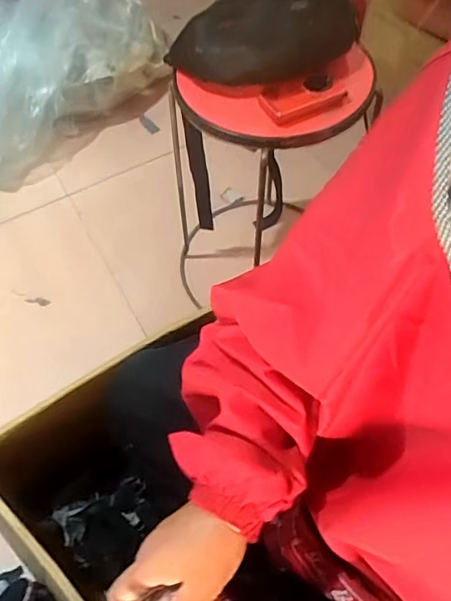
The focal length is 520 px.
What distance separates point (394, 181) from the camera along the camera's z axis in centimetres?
30.4

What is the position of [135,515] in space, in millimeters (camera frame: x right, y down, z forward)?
(-138, 330, 801)

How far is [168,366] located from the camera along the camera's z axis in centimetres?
65.0

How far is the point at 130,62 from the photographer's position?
1350 mm

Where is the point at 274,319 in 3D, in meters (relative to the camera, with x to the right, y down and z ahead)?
(0.038, 0.015, 0.407)

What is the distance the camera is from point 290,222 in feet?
3.988

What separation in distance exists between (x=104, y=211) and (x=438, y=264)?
3.625 ft

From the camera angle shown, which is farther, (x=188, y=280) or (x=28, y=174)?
(x=28, y=174)

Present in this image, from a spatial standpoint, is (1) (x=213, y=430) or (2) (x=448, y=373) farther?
(1) (x=213, y=430)

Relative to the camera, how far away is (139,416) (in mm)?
637

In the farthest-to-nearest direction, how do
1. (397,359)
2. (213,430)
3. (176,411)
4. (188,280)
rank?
(188,280) → (176,411) → (213,430) → (397,359)

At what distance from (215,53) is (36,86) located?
0.779 m

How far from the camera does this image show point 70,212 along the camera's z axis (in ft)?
4.169

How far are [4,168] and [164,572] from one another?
1.140 m

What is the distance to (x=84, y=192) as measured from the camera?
128.3 cm

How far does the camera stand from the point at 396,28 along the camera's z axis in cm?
123.6

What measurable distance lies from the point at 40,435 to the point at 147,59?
1158mm

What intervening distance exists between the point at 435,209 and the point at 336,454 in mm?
290

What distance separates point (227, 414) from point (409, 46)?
3.913 feet

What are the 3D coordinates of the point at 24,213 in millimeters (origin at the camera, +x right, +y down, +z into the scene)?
(-499, -215, 1271)

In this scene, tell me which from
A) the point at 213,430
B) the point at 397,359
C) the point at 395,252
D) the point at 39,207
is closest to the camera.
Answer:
the point at 395,252

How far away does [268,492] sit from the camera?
1.277 feet

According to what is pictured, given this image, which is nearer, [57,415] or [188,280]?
[57,415]
